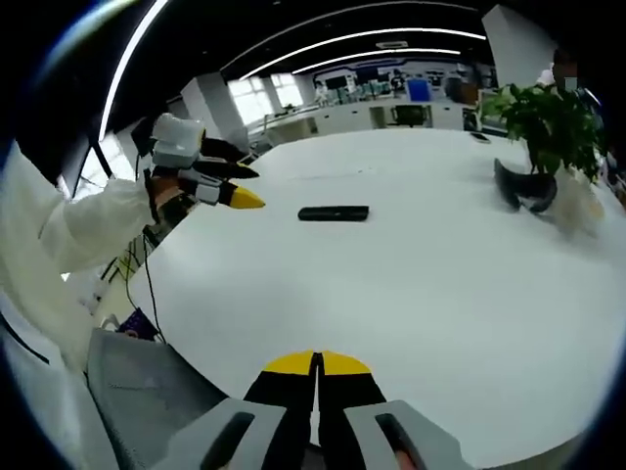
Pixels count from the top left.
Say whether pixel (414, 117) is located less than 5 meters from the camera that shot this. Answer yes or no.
Yes

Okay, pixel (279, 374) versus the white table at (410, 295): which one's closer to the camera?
Pixel (279, 374)

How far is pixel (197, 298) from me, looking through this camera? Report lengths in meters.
Approx. 0.359 meters

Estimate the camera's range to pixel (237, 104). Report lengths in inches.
Approx. 129.3 inches

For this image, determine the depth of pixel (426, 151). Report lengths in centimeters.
Approx. 55.5 centimeters

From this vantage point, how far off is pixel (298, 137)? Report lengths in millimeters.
Approx. 2742 millimeters

